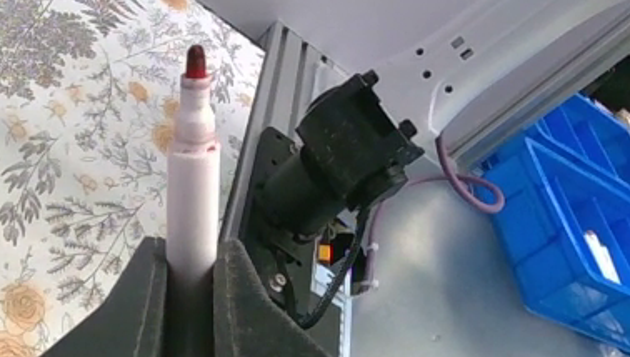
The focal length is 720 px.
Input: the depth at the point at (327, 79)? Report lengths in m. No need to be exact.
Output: Depth: 0.86 m.
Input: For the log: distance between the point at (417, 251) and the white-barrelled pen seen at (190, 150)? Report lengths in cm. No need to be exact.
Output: The distance is about 66 cm.
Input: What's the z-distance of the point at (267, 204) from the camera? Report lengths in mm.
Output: Looks like 603 mm.
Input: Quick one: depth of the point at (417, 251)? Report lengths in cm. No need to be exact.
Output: The point at (417, 251) sits about 76 cm away.
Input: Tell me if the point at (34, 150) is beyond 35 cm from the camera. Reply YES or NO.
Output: YES
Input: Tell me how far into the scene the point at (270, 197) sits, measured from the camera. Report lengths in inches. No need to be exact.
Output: Looks like 24 in.
